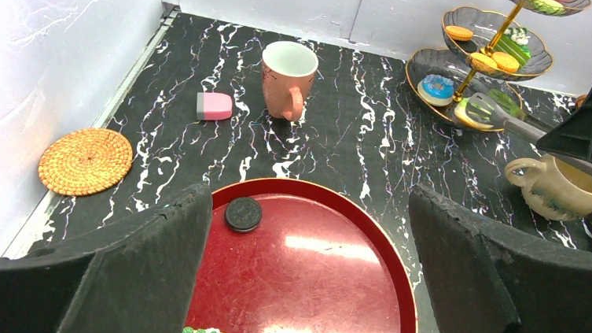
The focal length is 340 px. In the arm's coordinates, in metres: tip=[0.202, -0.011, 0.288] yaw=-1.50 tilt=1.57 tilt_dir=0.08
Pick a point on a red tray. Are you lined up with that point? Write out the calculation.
Red tray: pixel (305, 277)
Where the gripper would land if it went straight down: (259, 331)
Gap right in the image ~ 0.048 m
Gap up in the image ~ 0.060 m
Image right, in the arm's axes = (cos(yaw), sin(yaw)) = (cos(-1.50), sin(-1.50)) = (0.071, -0.997)
Image up, in the arm's axes = (-sin(yaw), cos(yaw)) = (0.997, 0.071)
Move = gap right * image right + gap up * image up = 0.048 * (0.071, -0.997) + 0.060 * (0.997, 0.071) = (0.063, -0.044) m
Goal = tip + move = (0.202, -0.011) + (0.063, -0.044) = (0.265, -0.055) m
Distance to move = sqrt(0.063**2 + (-0.044)**2) = 0.077 m
Lined up (within 0.02 m)? 0.077 >= 0.02, so no
